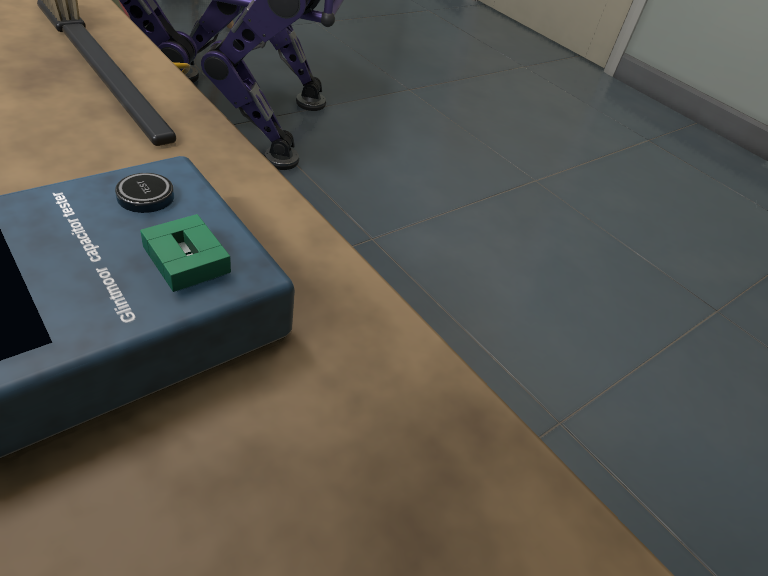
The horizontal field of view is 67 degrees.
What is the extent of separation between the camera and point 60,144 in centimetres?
22.3

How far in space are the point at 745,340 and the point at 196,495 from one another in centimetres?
150.4

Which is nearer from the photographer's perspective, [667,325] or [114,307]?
[114,307]

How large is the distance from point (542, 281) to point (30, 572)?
4.439 feet

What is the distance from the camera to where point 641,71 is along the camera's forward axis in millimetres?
2309

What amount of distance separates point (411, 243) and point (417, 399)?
4.151 ft

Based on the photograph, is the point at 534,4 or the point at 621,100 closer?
the point at 621,100

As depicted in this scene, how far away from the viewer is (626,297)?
4.584ft

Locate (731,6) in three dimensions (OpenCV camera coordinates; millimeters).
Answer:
(1192, -966, 2004)

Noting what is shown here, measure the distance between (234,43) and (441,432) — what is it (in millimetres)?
1378

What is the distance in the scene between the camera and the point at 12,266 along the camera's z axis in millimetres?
146

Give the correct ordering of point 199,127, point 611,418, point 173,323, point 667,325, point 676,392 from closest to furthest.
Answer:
point 173,323, point 199,127, point 611,418, point 676,392, point 667,325

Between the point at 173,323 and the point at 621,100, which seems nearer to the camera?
the point at 173,323

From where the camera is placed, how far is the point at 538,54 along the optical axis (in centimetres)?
246.6

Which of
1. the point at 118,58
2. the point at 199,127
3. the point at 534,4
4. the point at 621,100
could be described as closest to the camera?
the point at 199,127

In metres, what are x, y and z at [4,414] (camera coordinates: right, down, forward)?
(-0.081, 0.027, 0.124)

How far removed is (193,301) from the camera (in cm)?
14.7

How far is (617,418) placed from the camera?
112.9cm

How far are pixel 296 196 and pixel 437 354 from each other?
0.286 ft

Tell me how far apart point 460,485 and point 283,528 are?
0.04 meters

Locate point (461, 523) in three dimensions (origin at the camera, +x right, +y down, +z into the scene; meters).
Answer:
(0.018, 0.056, 0.139)

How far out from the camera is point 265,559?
0.415 feet

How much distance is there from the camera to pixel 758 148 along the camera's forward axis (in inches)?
81.50
